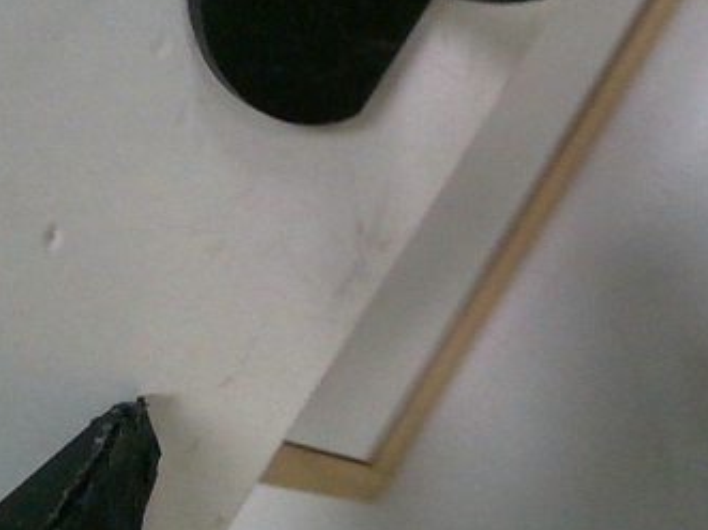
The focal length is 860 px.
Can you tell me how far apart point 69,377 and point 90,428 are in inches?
0.40

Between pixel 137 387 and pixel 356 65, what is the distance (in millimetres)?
46

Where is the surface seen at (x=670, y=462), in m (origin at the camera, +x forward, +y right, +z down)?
(0.210, 0.078, 0.049)

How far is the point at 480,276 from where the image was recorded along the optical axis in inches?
9.43

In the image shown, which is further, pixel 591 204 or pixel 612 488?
pixel 591 204

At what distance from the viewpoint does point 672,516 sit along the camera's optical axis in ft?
0.68

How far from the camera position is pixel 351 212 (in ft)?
0.36

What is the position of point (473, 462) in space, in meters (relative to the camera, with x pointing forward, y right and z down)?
(0.243, 0.034, 0.055)

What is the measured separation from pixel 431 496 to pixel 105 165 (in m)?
0.18

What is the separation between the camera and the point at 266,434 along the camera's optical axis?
0.12 metres

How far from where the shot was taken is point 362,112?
102 mm

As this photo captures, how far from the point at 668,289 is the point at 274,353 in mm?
145

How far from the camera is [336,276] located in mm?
113

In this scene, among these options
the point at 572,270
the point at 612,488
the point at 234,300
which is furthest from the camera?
the point at 572,270

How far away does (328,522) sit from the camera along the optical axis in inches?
10.53

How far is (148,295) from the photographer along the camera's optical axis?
9.9 cm

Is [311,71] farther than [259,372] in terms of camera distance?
No

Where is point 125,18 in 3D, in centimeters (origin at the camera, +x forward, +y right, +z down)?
(8.3, -2.3, -2.4)

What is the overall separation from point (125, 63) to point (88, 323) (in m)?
0.03

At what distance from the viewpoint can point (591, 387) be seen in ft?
0.75

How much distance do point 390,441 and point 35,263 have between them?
16.9 cm

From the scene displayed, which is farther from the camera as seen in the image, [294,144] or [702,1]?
[702,1]

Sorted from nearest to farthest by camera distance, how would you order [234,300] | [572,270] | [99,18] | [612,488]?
[99,18] → [234,300] → [612,488] → [572,270]
